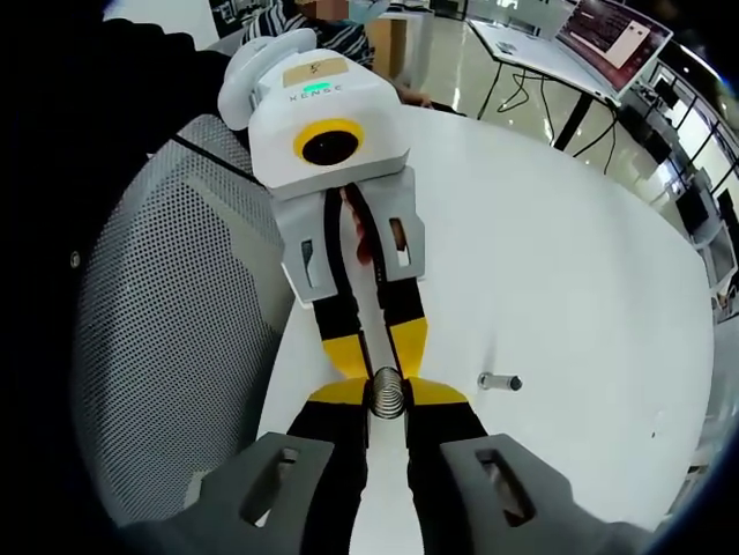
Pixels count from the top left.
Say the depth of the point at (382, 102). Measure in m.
0.071 m, roughly.
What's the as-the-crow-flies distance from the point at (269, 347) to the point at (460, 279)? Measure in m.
I get 0.213 m.
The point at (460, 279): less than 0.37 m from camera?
yes
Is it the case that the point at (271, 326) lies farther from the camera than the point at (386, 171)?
yes
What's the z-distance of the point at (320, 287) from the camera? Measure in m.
I'd say 0.127 m.
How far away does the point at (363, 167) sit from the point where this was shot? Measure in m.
Maybe 0.107 m.
